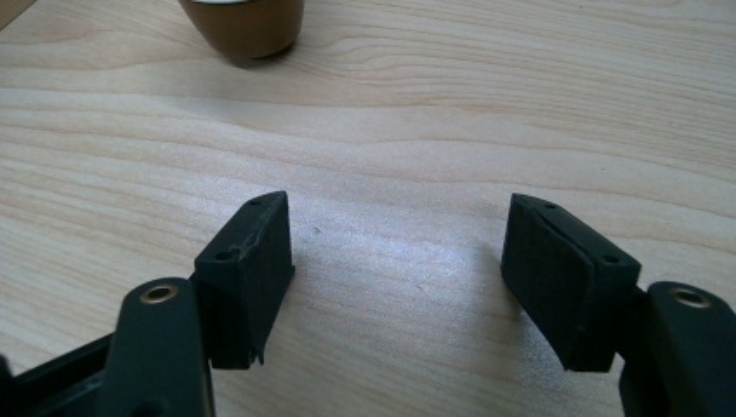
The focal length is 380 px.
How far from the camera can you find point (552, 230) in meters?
0.073

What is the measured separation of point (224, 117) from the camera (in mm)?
133

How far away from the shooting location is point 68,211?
0.114 meters

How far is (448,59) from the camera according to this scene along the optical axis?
148 millimetres

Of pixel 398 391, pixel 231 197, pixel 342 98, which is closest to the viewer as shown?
pixel 398 391

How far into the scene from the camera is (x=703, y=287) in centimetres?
10.5

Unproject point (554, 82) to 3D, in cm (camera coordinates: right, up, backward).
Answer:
(7.1, 4.8, -14.3)

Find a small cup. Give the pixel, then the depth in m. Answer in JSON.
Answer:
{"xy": [243, 26], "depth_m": 0.123}

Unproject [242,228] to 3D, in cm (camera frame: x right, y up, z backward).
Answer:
(-2.5, -0.4, -7.4)

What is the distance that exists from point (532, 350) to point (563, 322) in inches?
1.27

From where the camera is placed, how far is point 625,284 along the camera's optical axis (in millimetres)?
62

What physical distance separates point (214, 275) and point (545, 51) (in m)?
0.151

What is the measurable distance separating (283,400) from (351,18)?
146mm

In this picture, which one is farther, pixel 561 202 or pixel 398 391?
pixel 561 202

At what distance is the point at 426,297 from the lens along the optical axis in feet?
0.336

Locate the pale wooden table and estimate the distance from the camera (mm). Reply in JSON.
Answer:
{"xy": [452, 131], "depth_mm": 131}

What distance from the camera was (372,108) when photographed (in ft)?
0.445

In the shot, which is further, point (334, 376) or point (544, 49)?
point (544, 49)

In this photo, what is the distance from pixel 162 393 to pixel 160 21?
0.539ft
